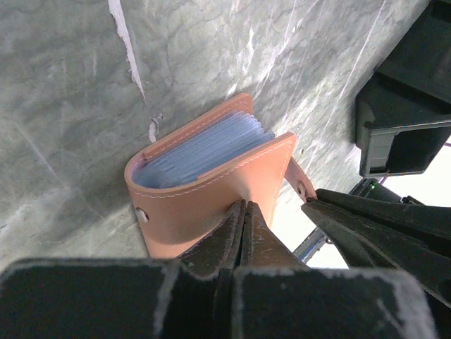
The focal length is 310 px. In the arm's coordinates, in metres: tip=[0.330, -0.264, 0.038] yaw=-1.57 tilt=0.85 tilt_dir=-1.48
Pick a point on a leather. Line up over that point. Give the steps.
Leather: at (186, 208)
Spot straight below the gripper: (207, 177)
Offset right in the image ≈ -0.028 m
Offset up in the image ≈ 0.023 m (as if seen from straight overhead; perspective puts the point's pixel below the landing spot)
Image right, in the arm's axes = (cos(yaw), sin(yaw)) = (cos(-1.57), sin(-1.57)) = (0.001, -1.000)
Image up, in the arm's axes = (-sin(yaw), cos(yaw)) = (1.000, 0.001)
Move = offset right × image right + offset up × image up = -0.028 × (0.001, -1.000) + 0.023 × (1.000, 0.001) = (0.023, 0.028) m
Target = tip + move = (0.330, -0.264) + (0.023, 0.028) = (0.353, -0.236) m
Distance to move = √(0.023² + 0.028²) = 0.036 m
Lined up to begin with (within 0.02 m)? 0.036 ≥ 0.02, so no
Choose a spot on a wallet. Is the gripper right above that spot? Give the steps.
Wallet: at (219, 162)
Spot straight below the gripper: (207, 177)
Offset right in the image ≈ -0.005 m (as if seen from straight overhead; perspective puts the point's pixel right of the landing spot)
Offset up in the image ≈ 0.028 m
Image right, in the arm's axes = (cos(yaw), sin(yaw)) = (cos(-1.57), sin(-1.57)) = (0.001, -1.000)
Image up, in the arm's axes = (-sin(yaw), cos(yaw)) = (1.000, 0.001)
Move = offset right × image right + offset up × image up = -0.005 × (0.001, -1.000) + 0.028 × (1.000, 0.001) = (0.028, 0.005) m
Target = tip + move = (0.330, -0.264) + (0.028, 0.005) = (0.358, -0.259) m
Distance to move = √(0.028² + 0.005²) = 0.028 m
Lined up (within 0.02 m)? 0.028 ≥ 0.02, so no
